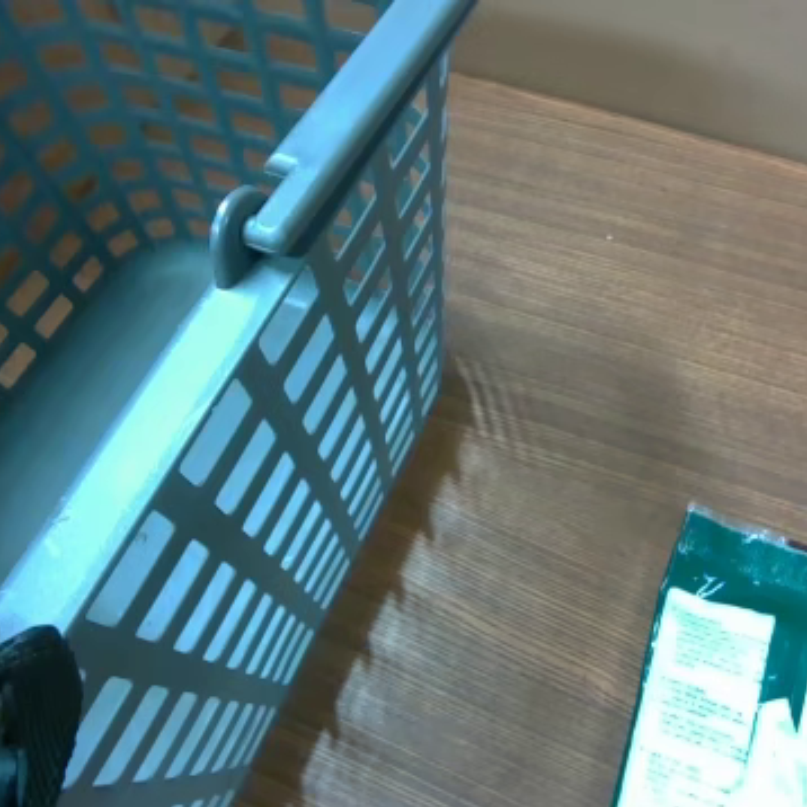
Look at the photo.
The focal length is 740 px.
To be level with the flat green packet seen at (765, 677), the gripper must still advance 0.180 meters.
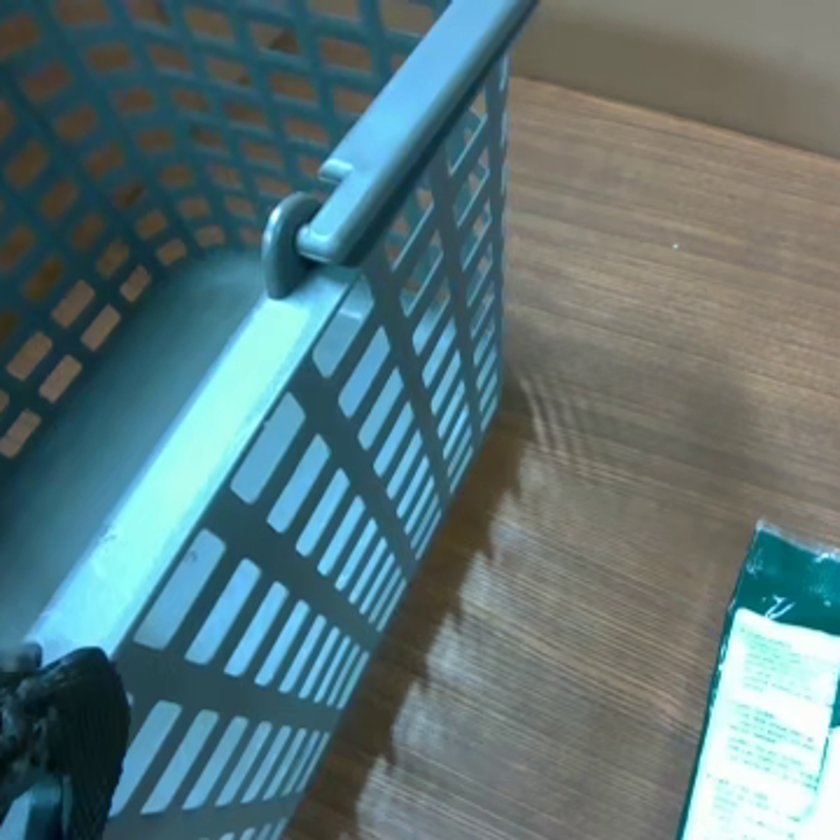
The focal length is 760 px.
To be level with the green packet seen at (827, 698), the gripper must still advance 0.182 meters.
